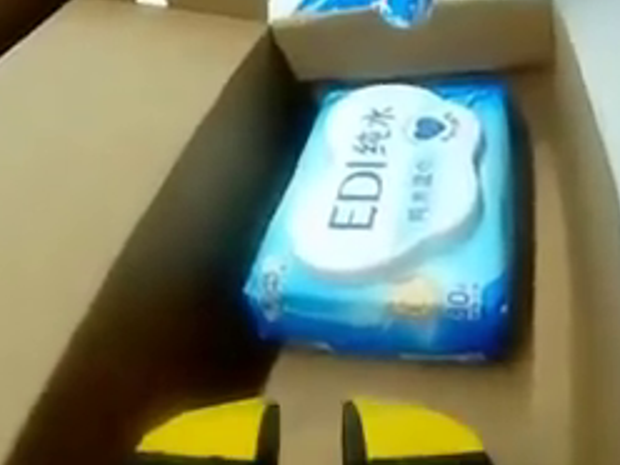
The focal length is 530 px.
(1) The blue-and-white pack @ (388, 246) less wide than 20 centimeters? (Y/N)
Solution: Y.
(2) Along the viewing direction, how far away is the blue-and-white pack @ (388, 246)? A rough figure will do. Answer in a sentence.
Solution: The depth is 19 centimeters.
